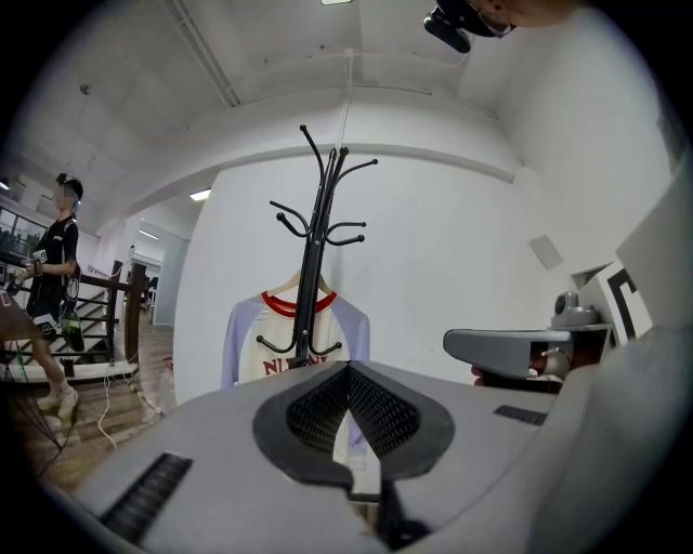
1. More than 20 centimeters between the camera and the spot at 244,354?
yes
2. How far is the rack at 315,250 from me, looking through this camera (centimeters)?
~45.4 centimeters
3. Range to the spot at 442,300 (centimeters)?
~70.0 centimeters
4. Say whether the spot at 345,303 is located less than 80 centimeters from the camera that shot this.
yes
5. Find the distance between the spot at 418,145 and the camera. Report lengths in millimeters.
~846 millimeters
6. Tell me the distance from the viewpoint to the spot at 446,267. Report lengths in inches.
~28.8 inches
